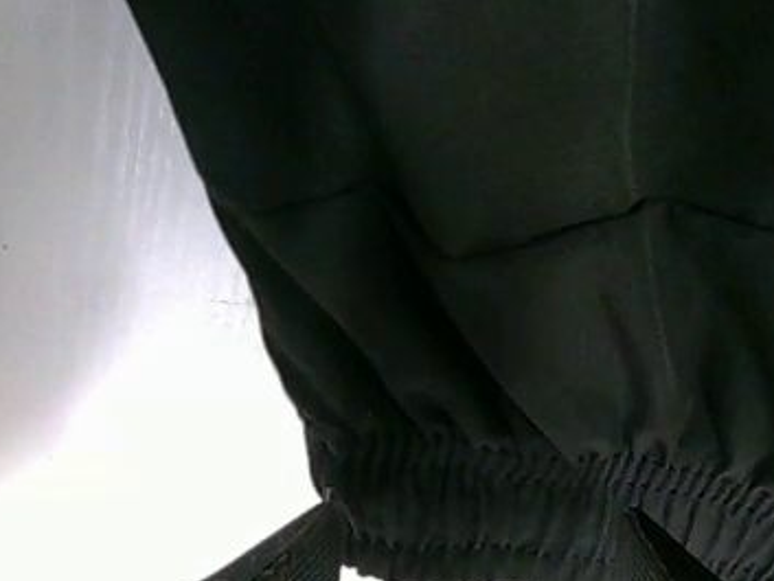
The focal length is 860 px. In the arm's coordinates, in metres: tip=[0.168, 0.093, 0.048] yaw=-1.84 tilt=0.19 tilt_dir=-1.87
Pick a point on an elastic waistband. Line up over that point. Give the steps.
Elastic waistband: pixel (514, 516)
Going straight down, the gripper lands at: (464, 451)
Error right in the image: about 0.008 m
Error up in the image: about -0.014 m
Image right, in the arm's axes = (cos(yaw), sin(yaw)) = (cos(-1.84), sin(-1.84)) = (-0.266, -0.964)
Image up, in the arm's axes = (-sin(yaw), cos(yaw)) = (0.964, -0.266)
Move = error right * image right + error up * image up = 0.008 * (-0.266, -0.964) + (-0.014) * (0.964, -0.266) = (-0.016, -0.004) m
Goal = tip + move = (0.168, 0.093) + (-0.016, -0.004) = (0.152, 0.089) m
Length of the move = sqrt((-0.016)^2 + (-0.004)^2) = 0.016 m
Already lined up (within 0.02 m)? 0.016 < 0.02, so yes
